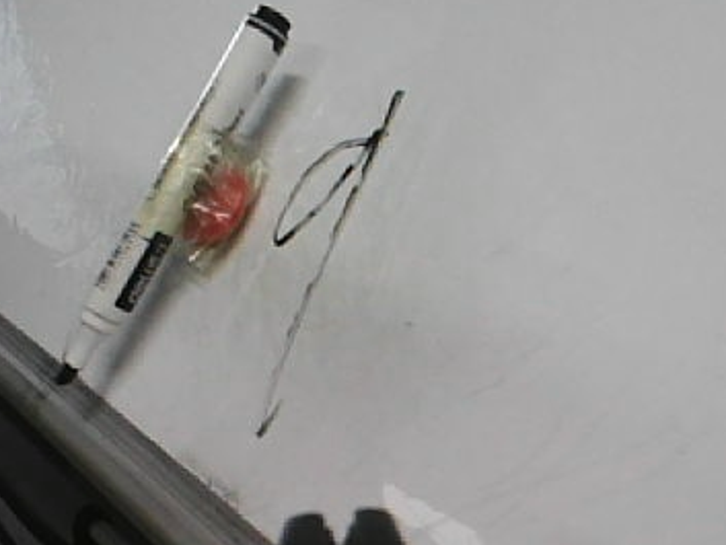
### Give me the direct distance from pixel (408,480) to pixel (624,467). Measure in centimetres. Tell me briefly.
Somewhere around 5.6 cm.

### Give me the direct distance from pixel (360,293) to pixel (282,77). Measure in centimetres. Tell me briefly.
Somewhere around 10.3 cm.

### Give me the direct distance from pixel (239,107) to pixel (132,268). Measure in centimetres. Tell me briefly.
Somewhere around 6.2 cm.

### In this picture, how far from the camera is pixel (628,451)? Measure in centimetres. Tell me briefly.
It's roughly 21.8 cm from the lens.

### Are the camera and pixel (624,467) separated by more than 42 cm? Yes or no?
No.

